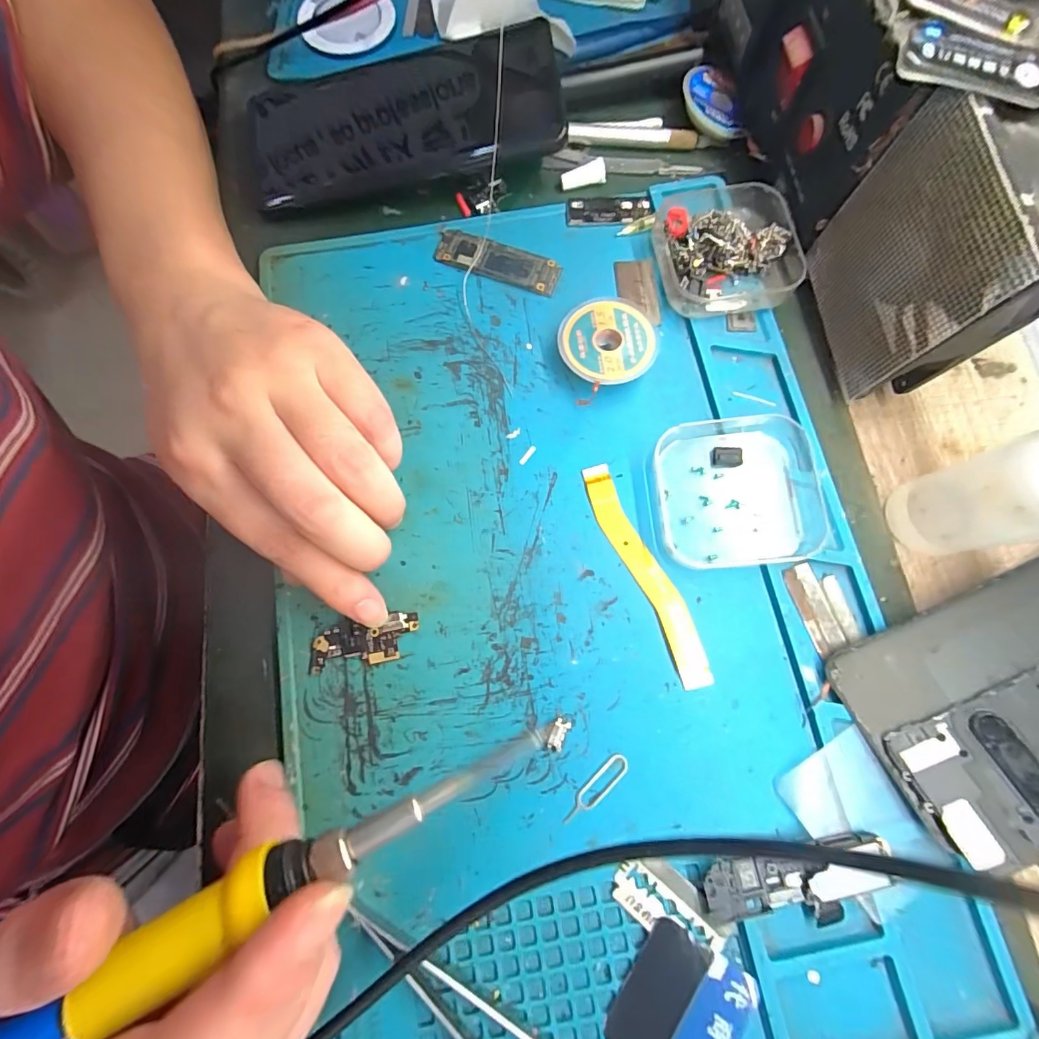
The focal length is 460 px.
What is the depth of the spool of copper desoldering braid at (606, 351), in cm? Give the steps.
Edges: (556, 345), (657, 345)
Physical size: about 4.8 cm
Size in the image = 657 - 556 = 101 px
Depth = focal length * physical size / size in the image = 460 * 4.8 / 101 = 21.9 cm
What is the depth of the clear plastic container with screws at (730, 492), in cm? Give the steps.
Edges: (653, 492), (822, 492)
Physical size: about 7.4 cm
Size in the image = 822 - 653 = 169 px
Depth = focal length * physical size / size in the image = 460 * 7.4 / 169 = 20.1 cm
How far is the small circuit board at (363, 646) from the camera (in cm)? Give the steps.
Edges: (310, 646), (417, 629)
Physical size: about 4.5 cm
Size in the image = sqrt((417 - 310)^2 + (646 - 629)^2) = 108 px
Depth = focal length * physical size / size in the image = 460 * 4.5 / 108 = 19.2 cm
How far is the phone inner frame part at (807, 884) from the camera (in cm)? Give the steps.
Edges: (702, 890), (889, 853)
Physical size: about 6.9 cm
Size in the image = sqrt((889 - 702)^2 + (890 - 853)^2) = 191 px
Depth = focal length * physical size / size in the image = 460 * 6.9 / 191 = 16.6 cm
